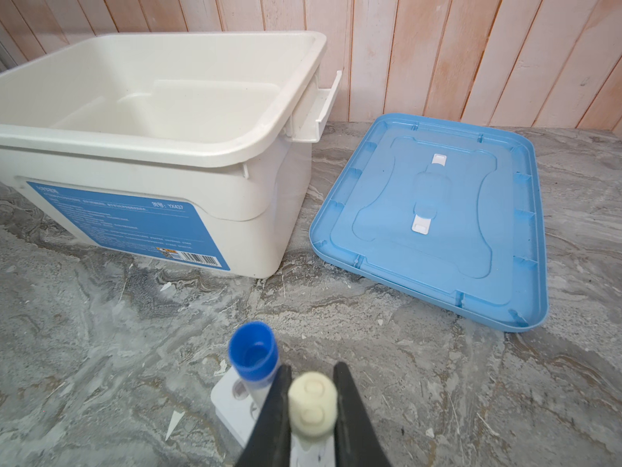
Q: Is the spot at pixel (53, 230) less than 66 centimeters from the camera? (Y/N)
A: Y
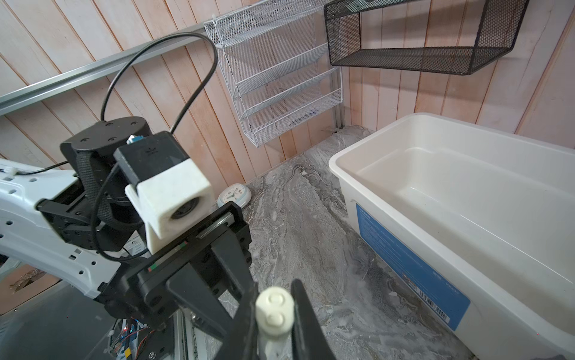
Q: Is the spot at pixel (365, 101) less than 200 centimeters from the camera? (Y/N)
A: Y
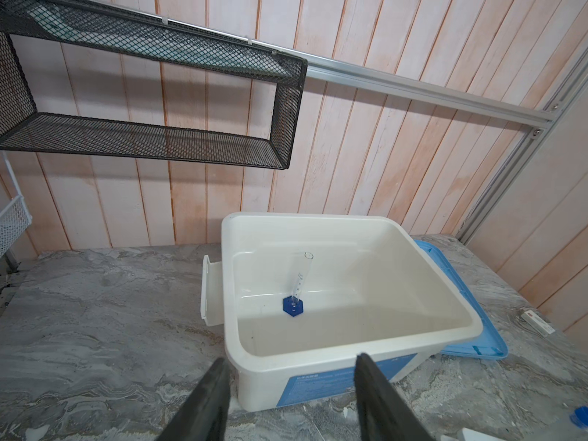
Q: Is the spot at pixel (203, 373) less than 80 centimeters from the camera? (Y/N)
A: Y
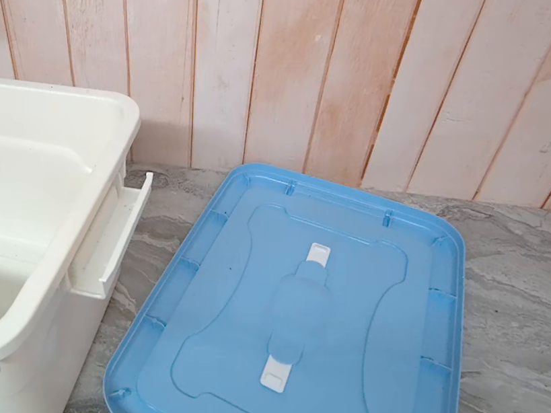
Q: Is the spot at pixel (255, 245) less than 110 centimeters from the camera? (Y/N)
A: Y
